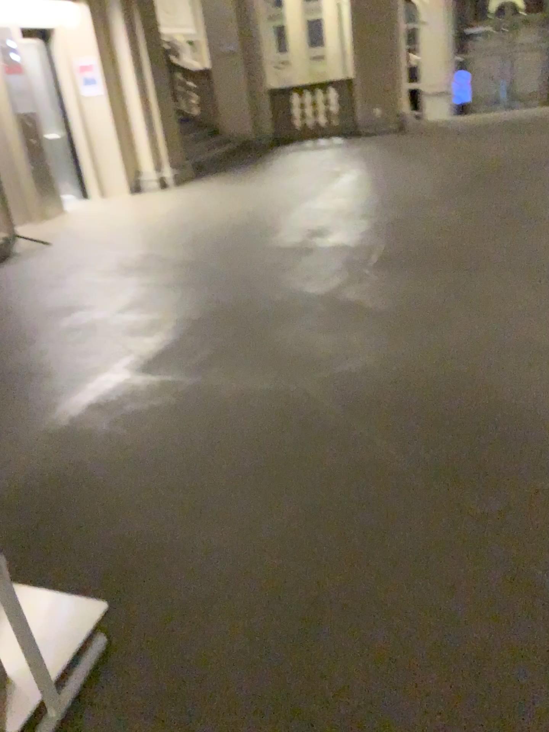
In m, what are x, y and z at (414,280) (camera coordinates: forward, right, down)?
(3.85, 0.89, -0.49)

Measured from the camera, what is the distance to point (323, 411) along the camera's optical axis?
2.52 m

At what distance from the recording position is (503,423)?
2.27 m

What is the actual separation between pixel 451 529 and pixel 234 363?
1.53m

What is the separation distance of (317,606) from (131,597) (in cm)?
53

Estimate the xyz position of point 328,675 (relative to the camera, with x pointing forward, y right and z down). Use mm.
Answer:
(1421, 129, 734)

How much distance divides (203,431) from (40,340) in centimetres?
176

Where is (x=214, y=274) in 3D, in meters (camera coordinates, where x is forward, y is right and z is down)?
(4.51, -0.43, -0.61)

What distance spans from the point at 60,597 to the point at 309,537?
0.71 metres

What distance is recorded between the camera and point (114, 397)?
2.90m

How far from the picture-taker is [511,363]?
269 centimetres

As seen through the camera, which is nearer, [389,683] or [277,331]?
[389,683]

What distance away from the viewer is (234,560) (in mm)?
1805

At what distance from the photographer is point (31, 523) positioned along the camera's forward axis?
210cm

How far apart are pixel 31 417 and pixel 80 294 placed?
6.30 feet

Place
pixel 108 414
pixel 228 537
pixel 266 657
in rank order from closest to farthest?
pixel 266 657 < pixel 228 537 < pixel 108 414

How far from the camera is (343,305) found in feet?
11.8

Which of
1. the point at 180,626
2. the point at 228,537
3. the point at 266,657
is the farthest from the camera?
the point at 228,537

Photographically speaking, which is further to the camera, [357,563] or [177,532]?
[177,532]

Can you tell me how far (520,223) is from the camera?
4777mm

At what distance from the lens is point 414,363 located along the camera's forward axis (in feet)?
9.21

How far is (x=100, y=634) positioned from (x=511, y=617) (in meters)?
1.05

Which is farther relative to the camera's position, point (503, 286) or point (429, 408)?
point (503, 286)
